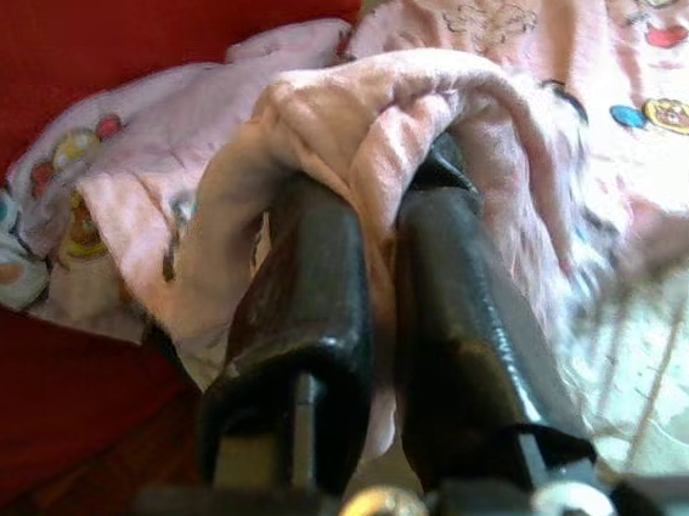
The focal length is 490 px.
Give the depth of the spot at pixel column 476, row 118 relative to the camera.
The spot at pixel column 476, row 118 sits about 3.9 inches away.
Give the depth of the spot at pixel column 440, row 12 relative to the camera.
The spot at pixel column 440, row 12 sits about 30.9 inches away.
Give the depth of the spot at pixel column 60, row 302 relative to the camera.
The spot at pixel column 60, row 302 sits about 21.0 inches away.
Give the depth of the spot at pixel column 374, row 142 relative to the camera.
The spot at pixel column 374, row 142 sits about 3.0 inches away.
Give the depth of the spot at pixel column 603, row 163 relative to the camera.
The spot at pixel column 603, row 163 sits about 21.8 inches away.
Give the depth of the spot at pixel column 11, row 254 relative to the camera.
The spot at pixel column 11, row 254 sits about 21.0 inches away.
